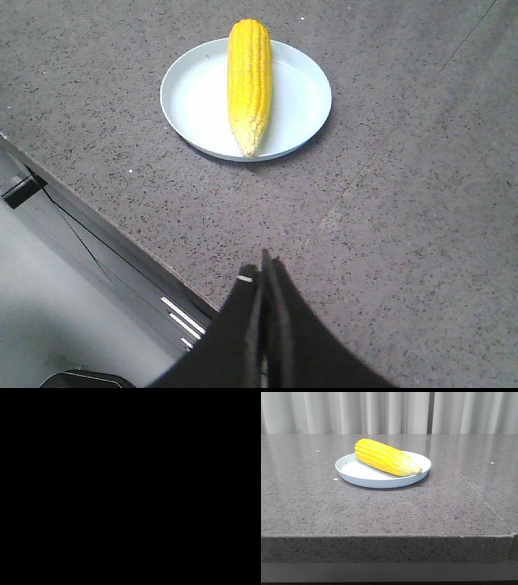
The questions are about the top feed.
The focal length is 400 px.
The corn at (249,81) lies at roughly 15.6 inches from the camera.
To fit around the corn at (249,81), the fingers should spread 1.8 inches.
The corn at (249,81) and the plate at (295,92) are 3.1 inches apart.
The depth of the plate at (295,92) is 17.9 inches.
